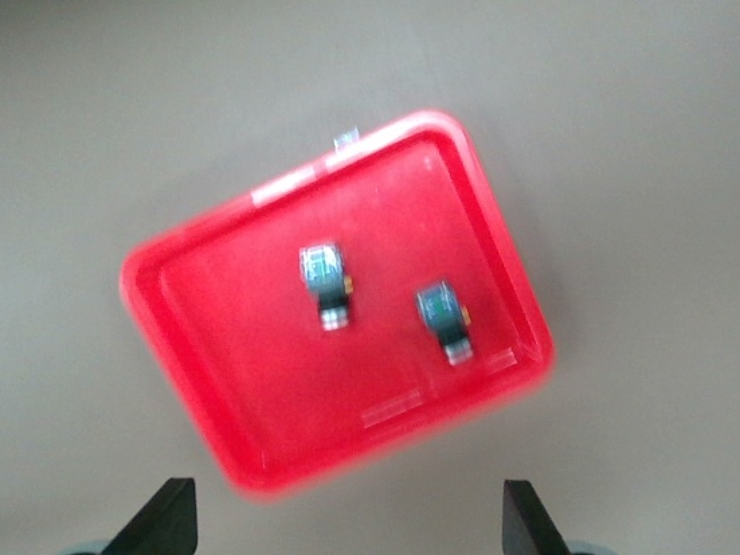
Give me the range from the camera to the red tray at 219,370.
Approximately 19.9 inches.
